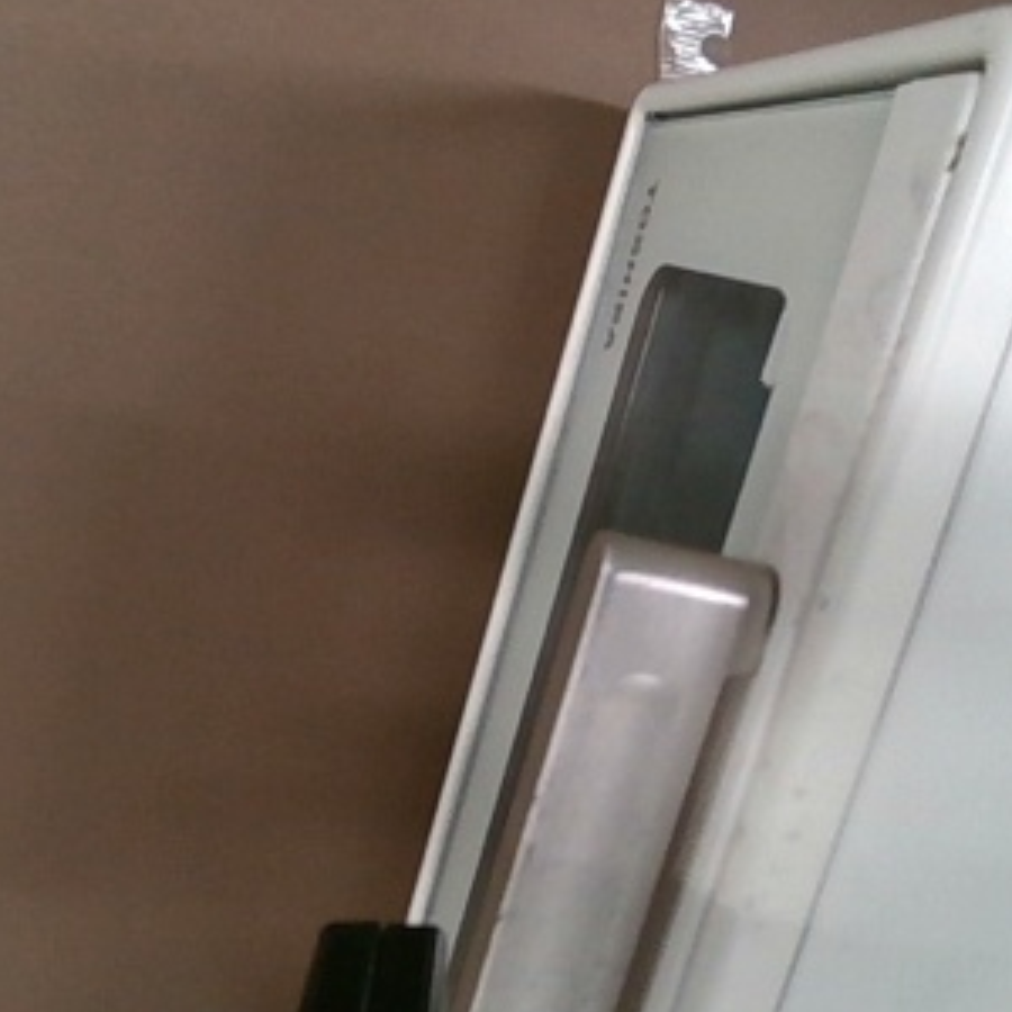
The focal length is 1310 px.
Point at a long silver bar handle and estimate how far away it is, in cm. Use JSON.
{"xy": [662, 622], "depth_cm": 18.8}
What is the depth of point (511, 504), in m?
0.383
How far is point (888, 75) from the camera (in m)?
0.197
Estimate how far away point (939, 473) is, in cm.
17.7
